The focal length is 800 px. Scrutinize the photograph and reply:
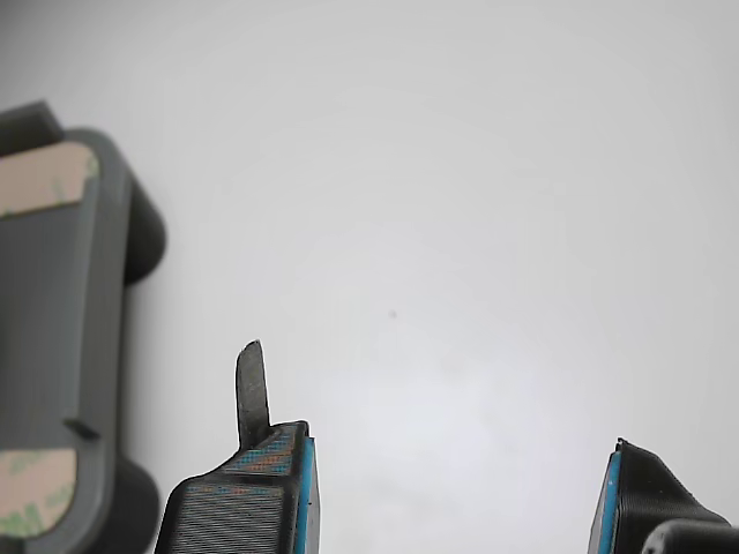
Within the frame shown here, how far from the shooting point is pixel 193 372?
0.302 m

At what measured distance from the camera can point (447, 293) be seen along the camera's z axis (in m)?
0.305

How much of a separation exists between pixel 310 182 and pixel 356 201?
22mm

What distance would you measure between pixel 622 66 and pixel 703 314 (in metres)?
0.126

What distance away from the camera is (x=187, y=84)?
14.27 inches

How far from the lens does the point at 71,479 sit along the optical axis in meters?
0.233

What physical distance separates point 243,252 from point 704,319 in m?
0.188

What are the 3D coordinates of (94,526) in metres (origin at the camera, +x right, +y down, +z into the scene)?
(-0.093, 0.075, 0.229)

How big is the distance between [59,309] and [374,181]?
140mm

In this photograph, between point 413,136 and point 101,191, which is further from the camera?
point 413,136

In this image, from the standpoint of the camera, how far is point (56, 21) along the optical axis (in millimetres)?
400

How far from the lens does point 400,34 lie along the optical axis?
14.22 inches

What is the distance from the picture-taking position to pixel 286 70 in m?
0.358

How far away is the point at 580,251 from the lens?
1.004 feet

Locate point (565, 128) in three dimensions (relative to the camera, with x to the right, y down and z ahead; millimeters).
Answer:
(79, -72, 330)

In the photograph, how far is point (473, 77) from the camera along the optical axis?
34.6cm

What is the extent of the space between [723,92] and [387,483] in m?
0.233

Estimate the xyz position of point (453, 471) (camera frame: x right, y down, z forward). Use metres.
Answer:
(0.025, 0.063, 0.277)

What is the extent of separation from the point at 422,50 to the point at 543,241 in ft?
0.371
